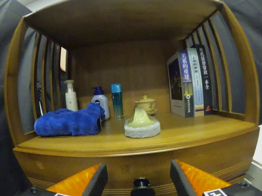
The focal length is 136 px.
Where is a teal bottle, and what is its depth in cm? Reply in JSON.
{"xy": [117, 100], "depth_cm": 50.6}
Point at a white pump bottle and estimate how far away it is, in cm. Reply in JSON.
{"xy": [70, 96], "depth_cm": 48.7}
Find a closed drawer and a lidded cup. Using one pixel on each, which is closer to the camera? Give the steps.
Closed drawer: at (133, 167), depth ≈ 21.1 cm
Lidded cup: at (146, 104), depth ≈ 49.5 cm
Comparison: 21.1 < 49.5
Answer: closed drawer
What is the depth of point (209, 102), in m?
0.401
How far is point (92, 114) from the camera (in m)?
0.313
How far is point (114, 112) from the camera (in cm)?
51.9
